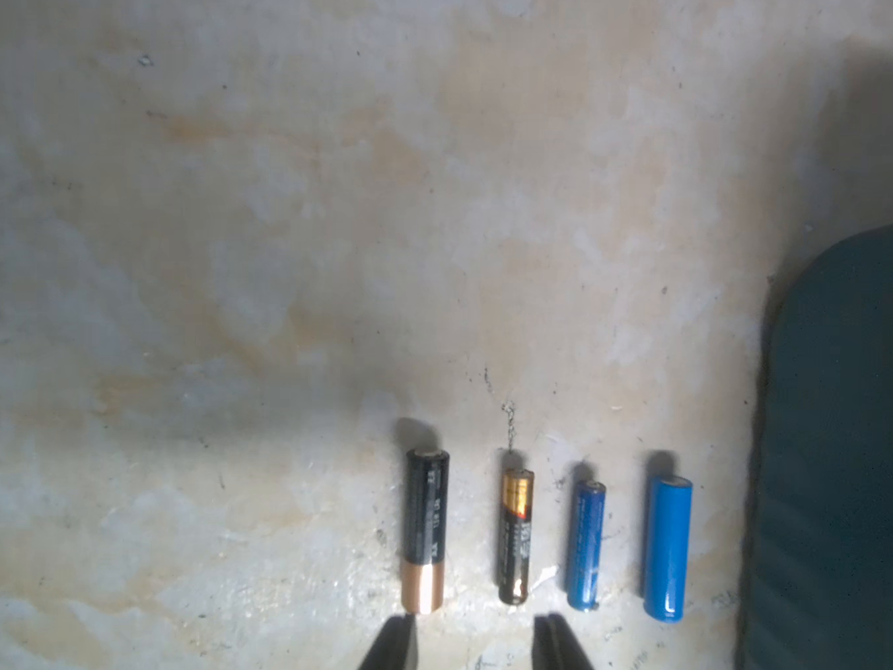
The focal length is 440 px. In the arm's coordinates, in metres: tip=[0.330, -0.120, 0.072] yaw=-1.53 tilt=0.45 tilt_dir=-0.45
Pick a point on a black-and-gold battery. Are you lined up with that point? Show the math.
Black-and-gold battery: pixel (429, 461)
Where the gripper would land: (451, 527)
Error right in the image: about -0.009 m
Error up in the image: about 0.025 m
Image right, in the arm's axes = (cos(yaw), sin(yaw)) = (cos(-1.53), sin(-1.53)) = (0.041, -0.999)
Image up, in the arm's axes = (-sin(yaw), cos(yaw)) = (0.999, 0.041)
Move = error right * image right + error up * image up = -0.009 * (0.041, -0.999) + 0.025 * (0.999, 0.041) = (0.025, 0.010) m
Goal = tip + move = (0.330, -0.120) + (0.025, 0.010) = (0.355, -0.110) m
Distance to move = sqrt(0.025^2 + 0.010^2) = 0.027 m
Lined up (within 0.02 m)? 0.027 >= 0.02, so no
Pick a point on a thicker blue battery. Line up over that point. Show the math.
Thicker blue battery: pixel (671, 489)
Where the gripper would land: (451, 527)
Error right in the image: about 0.076 m
Error up in the image: about 0.011 m
Image right, in the arm's axes = (cos(yaw), sin(yaw)) = (cos(-1.53), sin(-1.53)) = (0.041, -0.999)
Image up, in the arm's axes = (-sin(yaw), cos(yaw)) = (0.999, 0.041)
Move = error right * image right + error up * image up = 0.076 * (0.041, -0.999) + 0.011 * (0.999, 0.041) = (0.014, -0.075) m
Goal = tip + move = (0.330, -0.120) + (0.014, -0.075) = (0.344, -0.195) m
Distance to move = sqrt(0.014^2 + (-0.075)^2) = 0.076 m
Lined up to begin with (within 0.02 m)? 0.076 >= 0.02, so no
